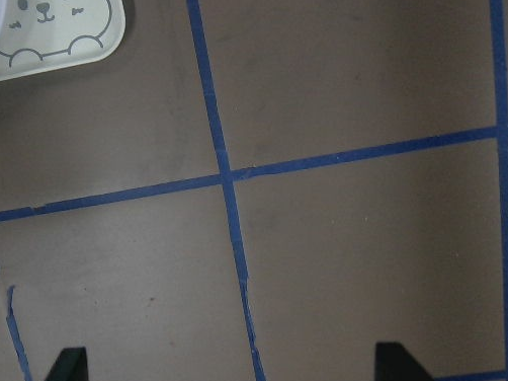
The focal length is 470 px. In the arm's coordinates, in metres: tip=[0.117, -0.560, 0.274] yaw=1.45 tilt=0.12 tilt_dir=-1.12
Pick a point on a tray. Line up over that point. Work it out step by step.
Tray: at (64, 17)
Going straight down, the gripper lands at: (237, 195)
Error right in the image ≈ -0.146 m
Error up in the image ≈ 0.159 m
Image right, in the arm's axes = (cos(yaw), sin(yaw)) = (cos(1.45), sin(1.45)) = (0.121, 0.993)
Image up, in the arm's axes = (-sin(yaw), cos(yaw)) = (-0.993, 0.121)
Move = error right × image right + error up × image up = -0.146 × (0.121, 0.993) + 0.159 × (-0.993, 0.121) = (-0.176, -0.126) m
Goal = tip + move = (0.117, -0.560) + (-0.176, -0.126) = (-0.059, -0.686) m
Length of the move = √((-0.176)² + (-0.126)²) = 0.216 m
Lined up before the move (within 0.02 m)? 0.216 ≥ 0.02, so no
